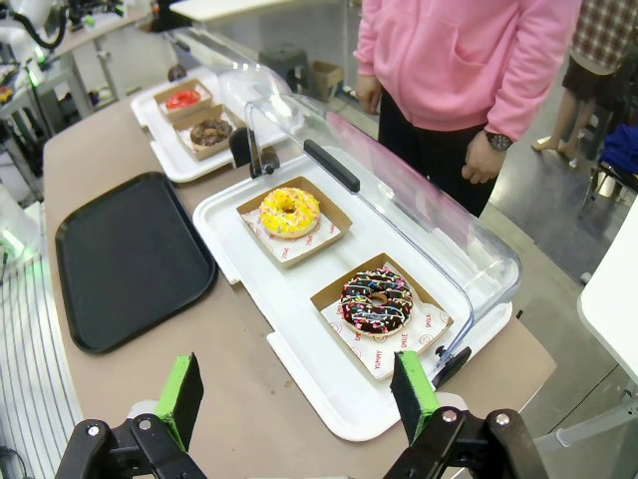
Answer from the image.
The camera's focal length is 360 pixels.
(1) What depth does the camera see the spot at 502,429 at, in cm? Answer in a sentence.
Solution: The estimated depth of the spot at 502,429 from the camera is 8 centimeters.
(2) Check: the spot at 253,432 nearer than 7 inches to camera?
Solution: nope
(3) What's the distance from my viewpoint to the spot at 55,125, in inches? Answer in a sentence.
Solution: From the viewpoint of this photo, the spot at 55,125 is 93 inches away.
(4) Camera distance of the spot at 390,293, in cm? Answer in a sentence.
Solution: From the lens, the spot at 390,293 is about 44 centimeters away.
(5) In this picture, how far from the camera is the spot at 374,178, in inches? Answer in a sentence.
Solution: The camera is separated from the spot at 374,178 by 15 inches.
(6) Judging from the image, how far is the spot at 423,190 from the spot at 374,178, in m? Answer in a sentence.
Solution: The 3D distance between the spot at 423,190 and the spot at 374,178 comes to 0.05 meters.
